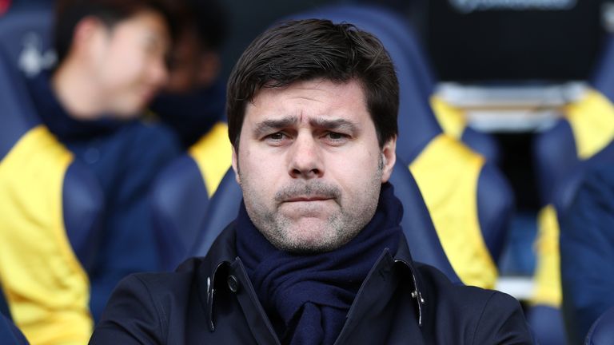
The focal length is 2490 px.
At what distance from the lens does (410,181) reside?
4.53 m

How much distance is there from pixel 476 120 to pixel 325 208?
4.39 m

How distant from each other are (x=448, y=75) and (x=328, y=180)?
5.00 m

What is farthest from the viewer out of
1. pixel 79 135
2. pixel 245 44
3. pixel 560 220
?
pixel 245 44

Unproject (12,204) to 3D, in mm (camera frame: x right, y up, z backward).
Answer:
(-696, -77, -5891)

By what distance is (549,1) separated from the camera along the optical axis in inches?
339

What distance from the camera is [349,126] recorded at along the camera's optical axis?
12.9ft

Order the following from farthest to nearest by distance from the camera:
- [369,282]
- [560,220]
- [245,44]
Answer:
[245,44] > [560,220] > [369,282]

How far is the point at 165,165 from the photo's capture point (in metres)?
6.80

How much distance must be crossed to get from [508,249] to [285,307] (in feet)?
13.4

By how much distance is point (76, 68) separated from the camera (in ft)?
23.6

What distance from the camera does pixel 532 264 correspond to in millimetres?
7660

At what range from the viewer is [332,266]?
3883 mm

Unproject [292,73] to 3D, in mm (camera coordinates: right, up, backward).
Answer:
(-23, 155, -3885)

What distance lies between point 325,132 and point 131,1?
3419mm

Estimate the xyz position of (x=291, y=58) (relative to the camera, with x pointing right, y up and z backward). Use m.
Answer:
(-0.02, 0.18, -3.91)

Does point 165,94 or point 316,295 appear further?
point 165,94

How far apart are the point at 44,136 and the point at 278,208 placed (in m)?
2.18

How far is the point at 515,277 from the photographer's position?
743 cm

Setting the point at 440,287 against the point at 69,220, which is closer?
the point at 440,287

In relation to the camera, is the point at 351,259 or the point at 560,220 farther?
the point at 560,220

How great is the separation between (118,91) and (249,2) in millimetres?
2168

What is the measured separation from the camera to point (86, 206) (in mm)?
5820
